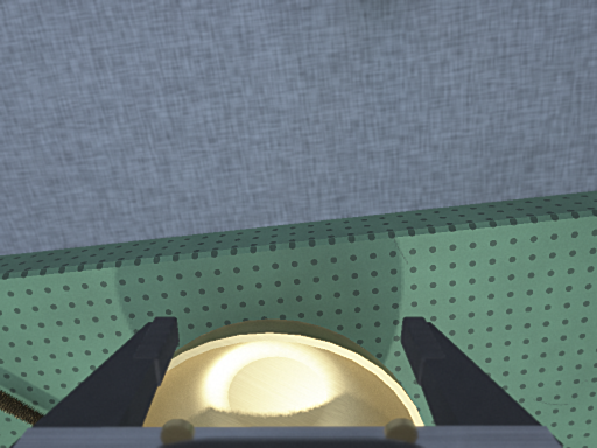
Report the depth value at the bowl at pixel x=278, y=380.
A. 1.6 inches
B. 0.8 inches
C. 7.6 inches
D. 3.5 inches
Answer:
C.
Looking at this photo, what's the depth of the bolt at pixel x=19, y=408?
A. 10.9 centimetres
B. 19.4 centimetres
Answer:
B.
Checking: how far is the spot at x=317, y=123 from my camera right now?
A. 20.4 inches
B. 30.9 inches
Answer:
B.
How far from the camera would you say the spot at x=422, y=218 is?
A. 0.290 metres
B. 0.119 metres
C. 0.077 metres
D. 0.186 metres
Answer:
D.
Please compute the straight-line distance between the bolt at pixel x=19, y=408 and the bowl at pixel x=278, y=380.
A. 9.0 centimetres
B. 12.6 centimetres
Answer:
B.
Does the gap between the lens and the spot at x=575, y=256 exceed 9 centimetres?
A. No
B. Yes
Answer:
B.
